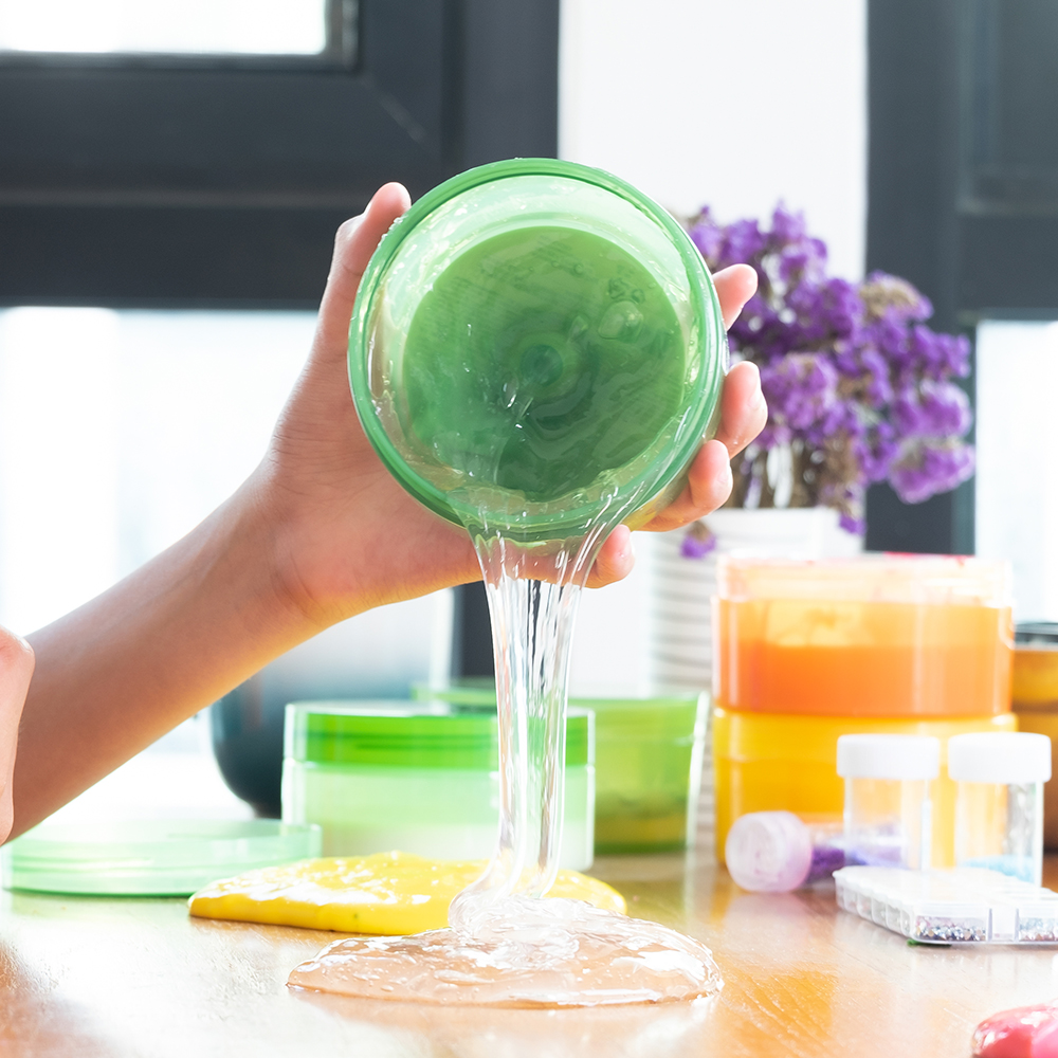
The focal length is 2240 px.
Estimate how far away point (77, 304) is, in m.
1.038
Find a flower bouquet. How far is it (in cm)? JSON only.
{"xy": [839, 377], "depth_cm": 88.8}
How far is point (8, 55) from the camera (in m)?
1.032
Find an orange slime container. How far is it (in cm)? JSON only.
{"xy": [863, 637], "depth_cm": 72.6}
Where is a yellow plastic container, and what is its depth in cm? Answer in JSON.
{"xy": [810, 766], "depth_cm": 72.6}
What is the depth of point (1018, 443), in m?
1.070
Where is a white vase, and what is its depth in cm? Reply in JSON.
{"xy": [698, 589], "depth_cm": 85.5}
